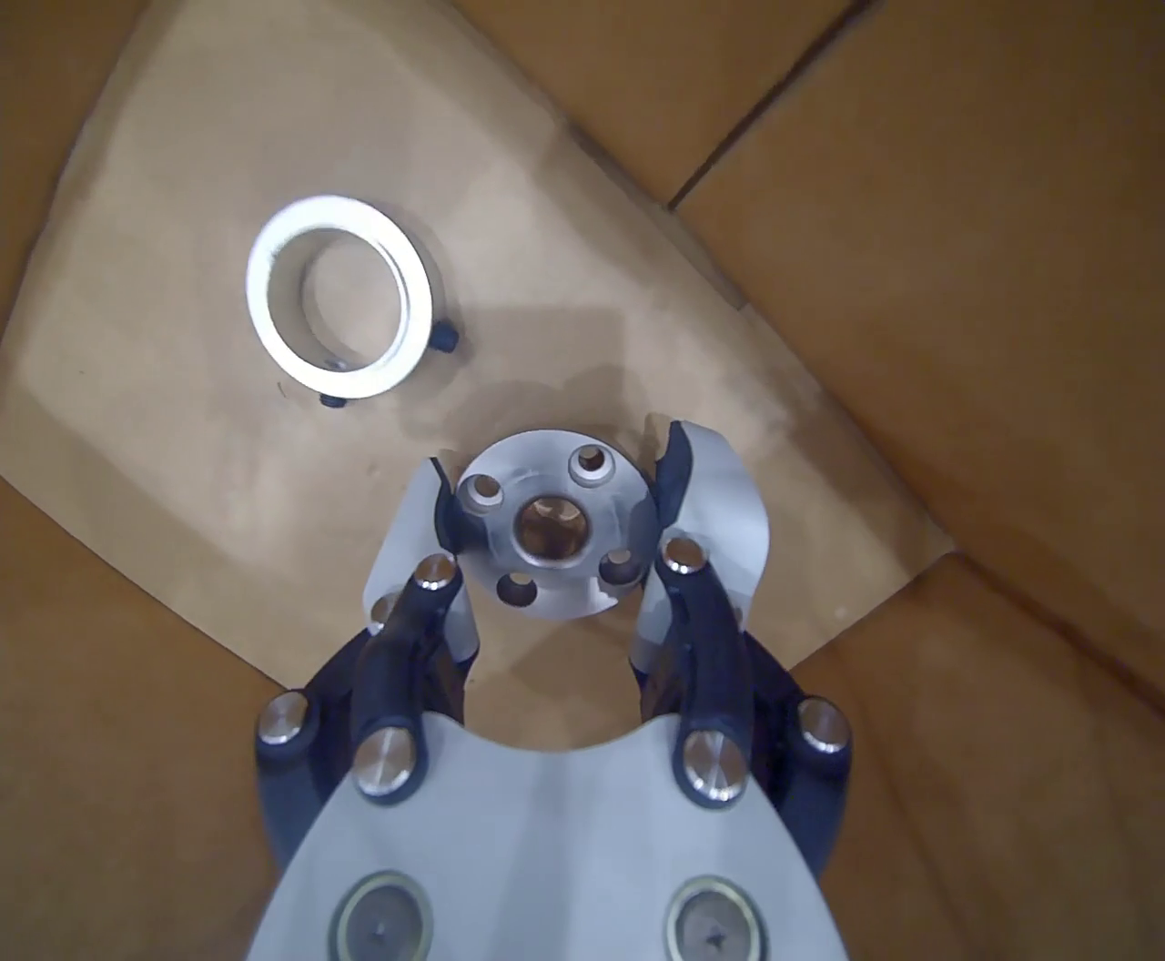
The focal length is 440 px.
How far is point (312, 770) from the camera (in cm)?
6.2
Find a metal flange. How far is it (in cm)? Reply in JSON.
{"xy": [556, 527], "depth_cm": 11.4}
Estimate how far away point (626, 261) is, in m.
0.116
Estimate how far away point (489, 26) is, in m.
0.097
